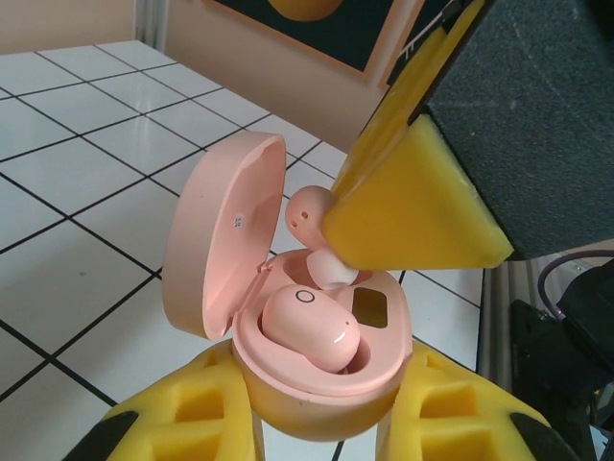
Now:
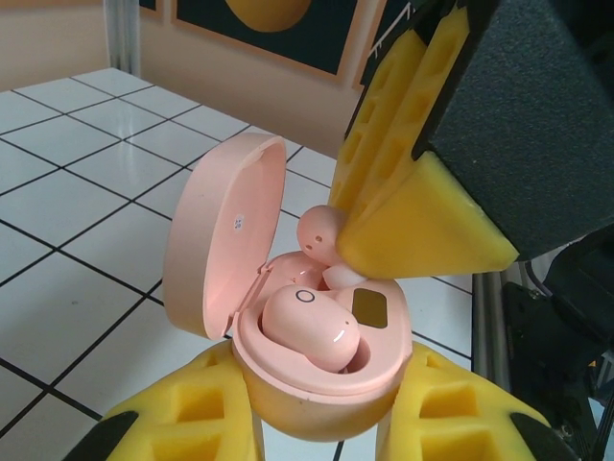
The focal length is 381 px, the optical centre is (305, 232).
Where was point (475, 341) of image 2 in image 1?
[480, 356]
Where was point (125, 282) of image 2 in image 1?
[134, 259]
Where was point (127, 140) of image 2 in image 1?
[146, 115]
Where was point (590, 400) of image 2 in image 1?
[591, 427]
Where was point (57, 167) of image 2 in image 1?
[74, 134]
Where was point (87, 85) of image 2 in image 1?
[111, 56]
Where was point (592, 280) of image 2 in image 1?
[609, 308]
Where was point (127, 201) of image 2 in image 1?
[142, 176]
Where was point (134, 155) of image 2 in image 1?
[153, 130]
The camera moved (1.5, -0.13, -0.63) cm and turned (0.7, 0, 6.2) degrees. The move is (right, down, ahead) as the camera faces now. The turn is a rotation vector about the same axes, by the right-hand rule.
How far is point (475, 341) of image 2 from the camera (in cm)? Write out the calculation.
In image 1: (480, 356)
Lens distortion: small
With the camera's turn undone = (480, 356) rotated by (-0.7, 0, -6.2) degrees = (493, 341)
Disparity in x = 493 - 475 = 18 px
Pixels from centre = 493 - 305 = 188 px
Depth = (focal length · move right - pixels from centre · move ahead) / disparity = (381 · 1.5 - 188 · (-0.63)) / 18 = (571.5 - (-118.44)) / 18 = 689.94 / 18 = 38.3 cm
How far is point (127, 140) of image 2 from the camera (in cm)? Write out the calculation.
In image 1: (146, 115)
Lens distortion: small
With the camera's turn undone = (146, 115) rotated by (-0.7, 0, -6.2) degrees = (135, 138)
Disparity in x = 135 - 127 = 8 px, too small to triangulate
Estimated depth ≈ 52.4 cm
